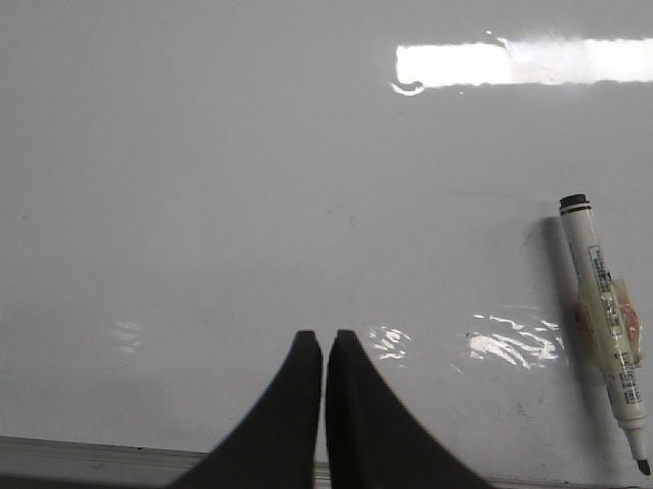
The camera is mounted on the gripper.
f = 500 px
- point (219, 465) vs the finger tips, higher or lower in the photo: Lower
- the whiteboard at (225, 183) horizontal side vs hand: Left
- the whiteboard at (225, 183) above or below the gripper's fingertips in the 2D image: Above
